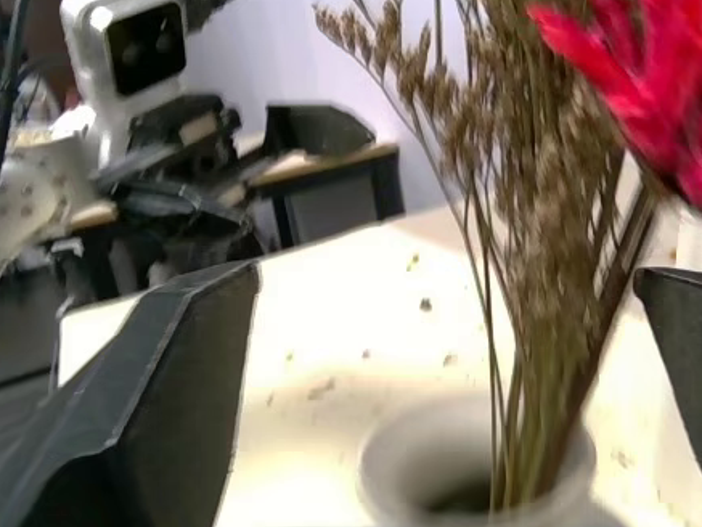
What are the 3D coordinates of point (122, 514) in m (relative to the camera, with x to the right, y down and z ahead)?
(-0.023, 0.025, 0.066)

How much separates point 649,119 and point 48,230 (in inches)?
13.84

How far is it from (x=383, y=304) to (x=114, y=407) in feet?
1.953

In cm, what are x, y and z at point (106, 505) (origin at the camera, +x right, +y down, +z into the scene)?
(-2.4, 2.3, 6.5)

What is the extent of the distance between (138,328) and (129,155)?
9.14 inches

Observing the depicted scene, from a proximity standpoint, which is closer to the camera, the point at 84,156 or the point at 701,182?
the point at 701,182

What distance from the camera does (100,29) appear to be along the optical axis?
26.8 cm

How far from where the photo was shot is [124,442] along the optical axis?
0.210ft

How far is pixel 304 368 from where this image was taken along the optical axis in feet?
1.831

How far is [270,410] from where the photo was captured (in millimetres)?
506

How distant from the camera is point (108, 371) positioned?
0.070 metres

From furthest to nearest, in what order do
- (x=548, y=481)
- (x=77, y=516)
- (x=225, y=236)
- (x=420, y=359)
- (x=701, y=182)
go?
(x=420, y=359) > (x=225, y=236) > (x=548, y=481) > (x=701, y=182) > (x=77, y=516)

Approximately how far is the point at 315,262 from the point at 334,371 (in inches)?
11.75

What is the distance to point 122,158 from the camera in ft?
0.938

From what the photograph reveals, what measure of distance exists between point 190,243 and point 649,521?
267 millimetres

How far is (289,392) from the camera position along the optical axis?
20.64 inches

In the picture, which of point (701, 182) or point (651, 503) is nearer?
point (701, 182)

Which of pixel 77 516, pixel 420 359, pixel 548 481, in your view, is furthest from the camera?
pixel 420 359

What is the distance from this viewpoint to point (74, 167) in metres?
0.357

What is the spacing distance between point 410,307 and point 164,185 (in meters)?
0.406

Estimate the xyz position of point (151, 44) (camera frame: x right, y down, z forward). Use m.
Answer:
(-0.090, -0.099, 0.286)

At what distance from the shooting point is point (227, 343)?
0.092 m
